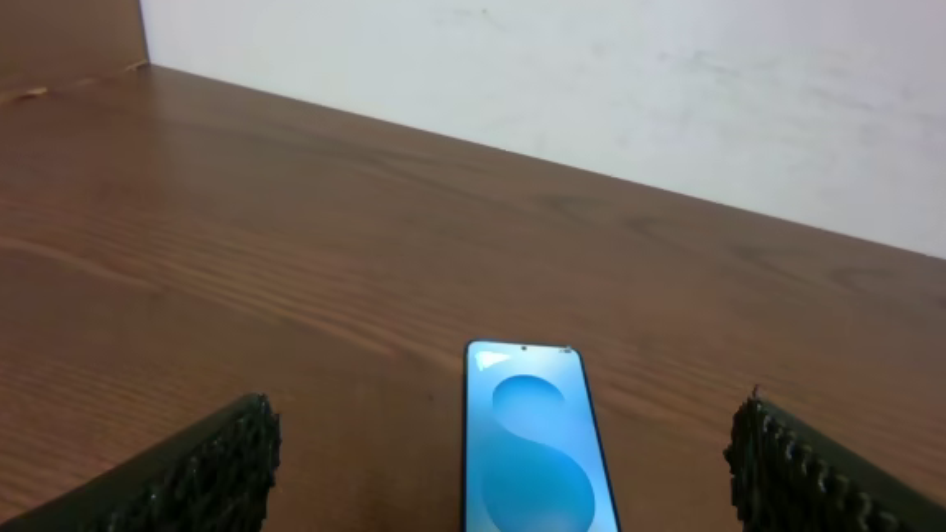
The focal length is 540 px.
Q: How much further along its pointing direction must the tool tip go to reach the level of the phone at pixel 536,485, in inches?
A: 4
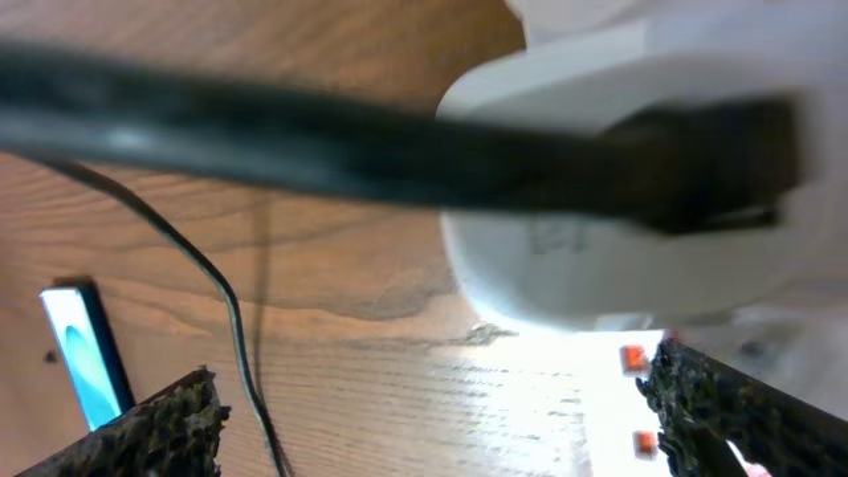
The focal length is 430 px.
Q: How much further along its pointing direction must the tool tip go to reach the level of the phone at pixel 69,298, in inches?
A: 7
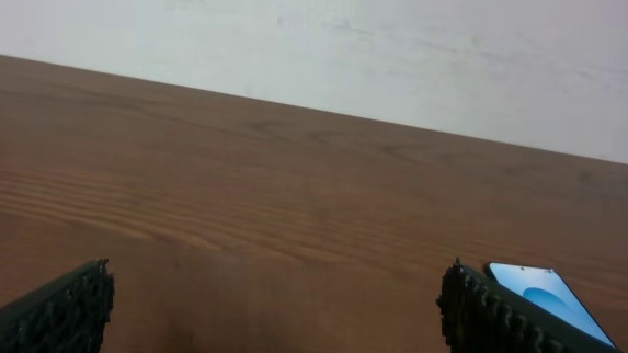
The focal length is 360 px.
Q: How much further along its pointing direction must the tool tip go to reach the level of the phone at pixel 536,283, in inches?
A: 7
